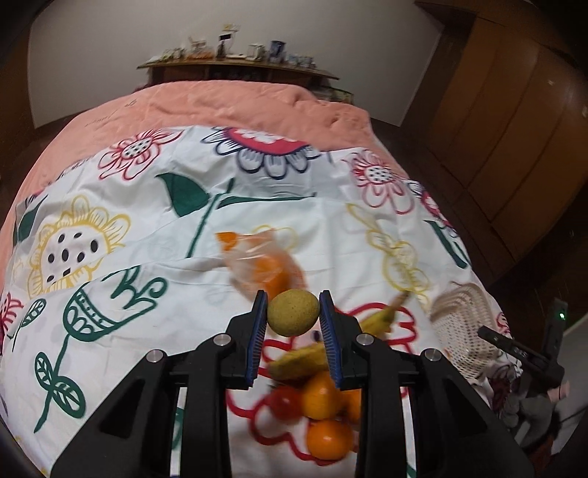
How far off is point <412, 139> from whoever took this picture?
roughly 245.5 centimeters

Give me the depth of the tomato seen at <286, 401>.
roughly 13.7 centimeters

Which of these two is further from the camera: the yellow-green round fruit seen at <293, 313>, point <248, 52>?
point <248, 52>

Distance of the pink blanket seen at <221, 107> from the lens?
roughly 65.7 centimeters

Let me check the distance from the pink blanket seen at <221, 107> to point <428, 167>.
roughly 208.9 centimeters

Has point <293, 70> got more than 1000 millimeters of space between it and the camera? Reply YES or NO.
YES

